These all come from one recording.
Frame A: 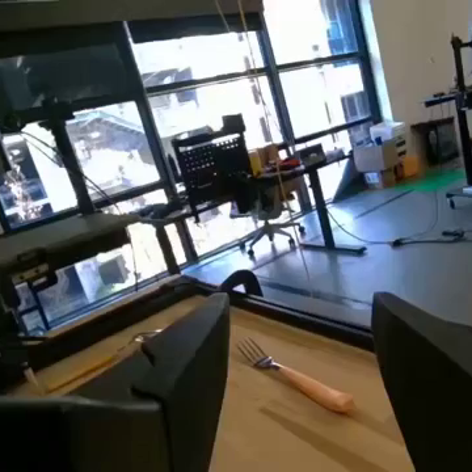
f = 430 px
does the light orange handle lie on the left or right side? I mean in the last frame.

right

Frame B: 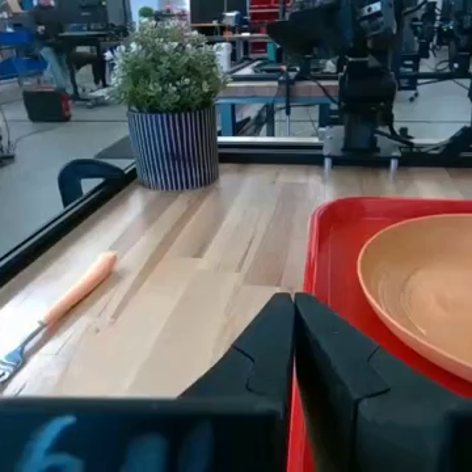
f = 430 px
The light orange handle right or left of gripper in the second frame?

left

